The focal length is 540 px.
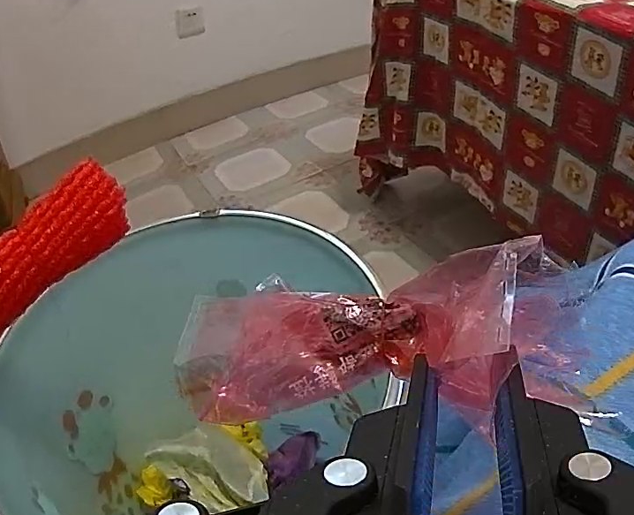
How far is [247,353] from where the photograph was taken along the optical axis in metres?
0.157

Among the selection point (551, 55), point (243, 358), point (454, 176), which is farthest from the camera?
point (454, 176)

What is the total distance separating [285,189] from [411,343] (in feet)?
4.306

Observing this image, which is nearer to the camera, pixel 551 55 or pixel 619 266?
pixel 619 266

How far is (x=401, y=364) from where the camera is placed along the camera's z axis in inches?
5.39

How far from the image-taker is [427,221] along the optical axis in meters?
1.248

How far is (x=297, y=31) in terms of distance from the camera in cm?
176.7

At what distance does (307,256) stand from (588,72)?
1.821ft

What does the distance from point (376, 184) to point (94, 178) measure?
1.109m

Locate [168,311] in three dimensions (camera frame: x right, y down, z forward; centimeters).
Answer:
(-9.9, 3.5, 35.1)

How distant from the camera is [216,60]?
1691mm

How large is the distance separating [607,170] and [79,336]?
686 millimetres

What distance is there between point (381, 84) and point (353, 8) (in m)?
0.906

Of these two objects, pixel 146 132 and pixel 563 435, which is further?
pixel 146 132

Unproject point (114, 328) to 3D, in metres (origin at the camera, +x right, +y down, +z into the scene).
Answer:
(-0.132, 0.045, 0.333)

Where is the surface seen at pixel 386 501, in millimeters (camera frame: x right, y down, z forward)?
(8, 35, 74)

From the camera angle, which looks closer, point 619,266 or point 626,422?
point 626,422

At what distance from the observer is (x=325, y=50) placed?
1863mm

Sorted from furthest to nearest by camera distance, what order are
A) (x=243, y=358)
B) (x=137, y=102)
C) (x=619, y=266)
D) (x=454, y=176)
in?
(x=137, y=102) → (x=454, y=176) → (x=619, y=266) → (x=243, y=358)

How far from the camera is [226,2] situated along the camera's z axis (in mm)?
1588

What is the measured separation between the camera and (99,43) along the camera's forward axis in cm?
146.1

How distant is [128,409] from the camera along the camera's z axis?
0.356 m

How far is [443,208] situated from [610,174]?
0.606m
